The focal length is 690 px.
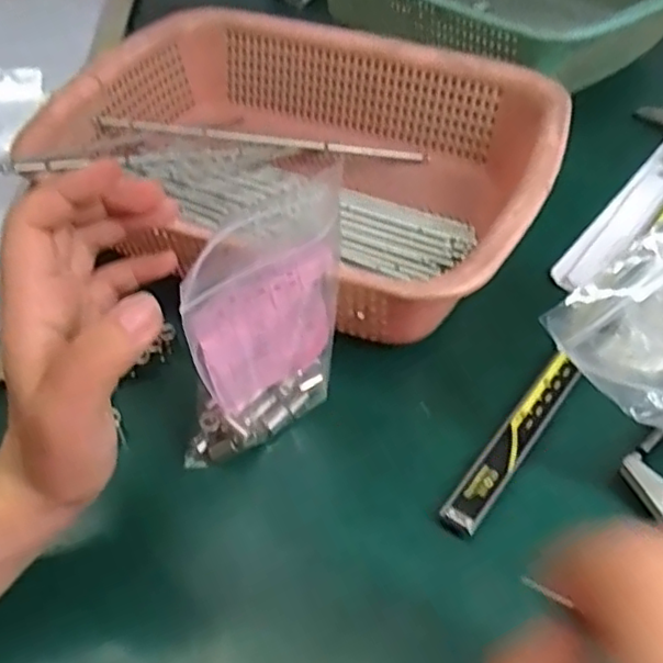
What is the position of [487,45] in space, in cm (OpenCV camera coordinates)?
(10.9, -20.2, 49.6)

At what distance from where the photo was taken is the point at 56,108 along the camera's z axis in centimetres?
42.0

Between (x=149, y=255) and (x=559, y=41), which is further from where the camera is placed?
(x=559, y=41)

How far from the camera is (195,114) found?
1.734ft

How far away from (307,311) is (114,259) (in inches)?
3.50

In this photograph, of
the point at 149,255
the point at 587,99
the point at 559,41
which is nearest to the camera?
the point at 149,255

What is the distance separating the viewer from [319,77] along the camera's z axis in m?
0.49

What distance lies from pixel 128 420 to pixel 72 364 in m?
0.14

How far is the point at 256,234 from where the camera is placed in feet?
0.87

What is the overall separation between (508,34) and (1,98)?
36.0 centimetres

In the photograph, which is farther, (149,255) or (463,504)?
(463,504)

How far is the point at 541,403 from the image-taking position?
0.36 m

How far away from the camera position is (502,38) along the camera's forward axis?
19.13 inches

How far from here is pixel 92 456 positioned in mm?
234

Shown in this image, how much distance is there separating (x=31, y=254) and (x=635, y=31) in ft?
1.49

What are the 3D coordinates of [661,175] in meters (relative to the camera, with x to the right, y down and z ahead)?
(0.220, -0.105, 0.487)

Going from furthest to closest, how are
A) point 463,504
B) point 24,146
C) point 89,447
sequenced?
point 24,146 → point 463,504 → point 89,447

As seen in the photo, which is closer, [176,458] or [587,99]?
[176,458]

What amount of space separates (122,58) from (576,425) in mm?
369

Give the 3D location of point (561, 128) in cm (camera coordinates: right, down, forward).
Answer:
(12.7, -11.3, 39.6)

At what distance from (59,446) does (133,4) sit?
0.60 m

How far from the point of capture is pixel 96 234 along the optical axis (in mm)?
276

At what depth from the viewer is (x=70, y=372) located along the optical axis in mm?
221
